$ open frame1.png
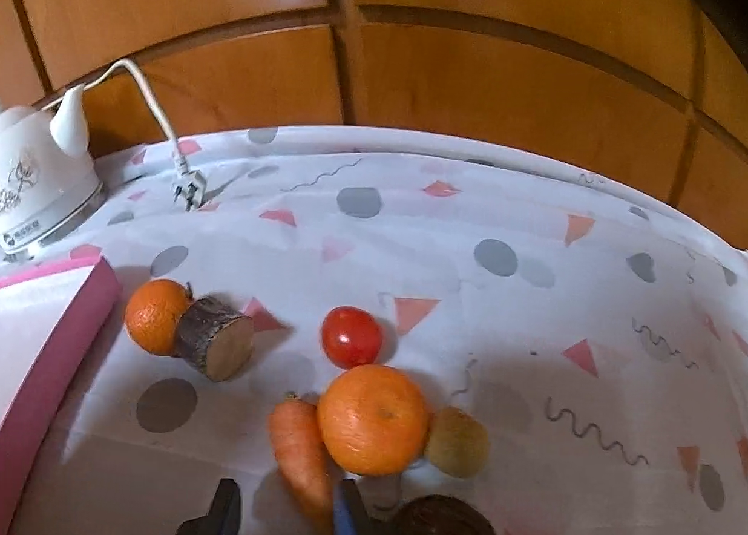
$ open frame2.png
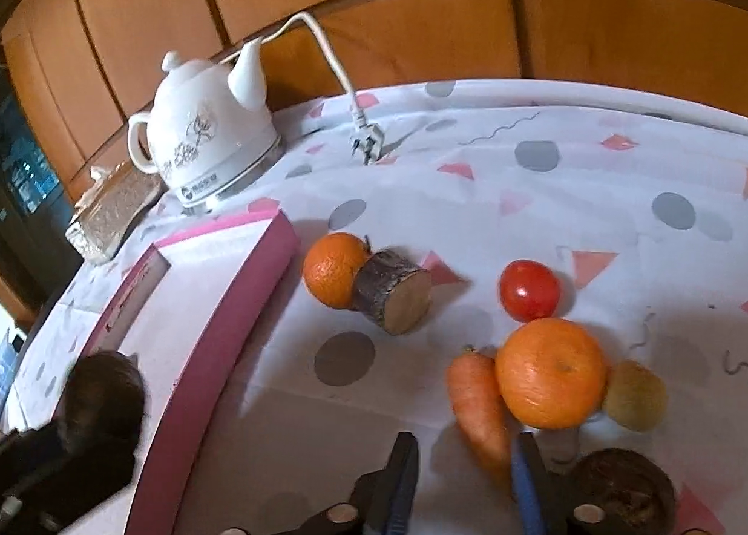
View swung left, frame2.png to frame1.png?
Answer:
no
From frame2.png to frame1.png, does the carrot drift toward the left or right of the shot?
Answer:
left
